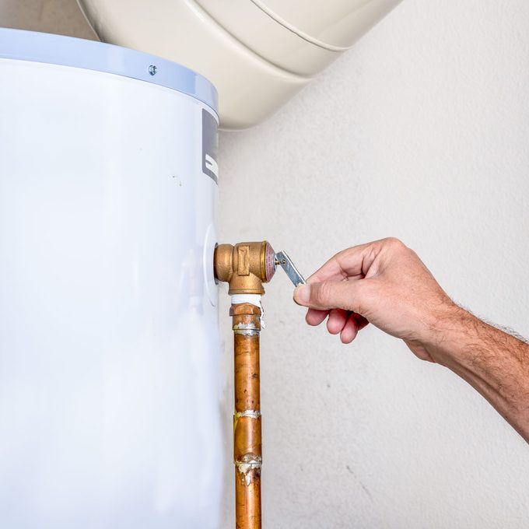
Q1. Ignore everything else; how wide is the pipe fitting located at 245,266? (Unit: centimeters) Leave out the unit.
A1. 5.0

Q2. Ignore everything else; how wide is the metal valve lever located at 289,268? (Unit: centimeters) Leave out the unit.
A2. 1.1

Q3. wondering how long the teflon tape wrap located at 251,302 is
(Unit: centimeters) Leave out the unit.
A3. 3.6

